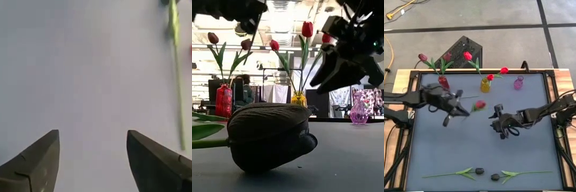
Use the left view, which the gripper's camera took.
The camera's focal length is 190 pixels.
In this wrist-cam shot, is the green stem located at (x=175, y=70) on the left or the right side of the fingers? Format: JSON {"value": "right"}
If the end effector travels 600 millimetres straight along where it's pointed, does it stop short of the green stem located at (x=175, y=70)? Format: JSON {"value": false}
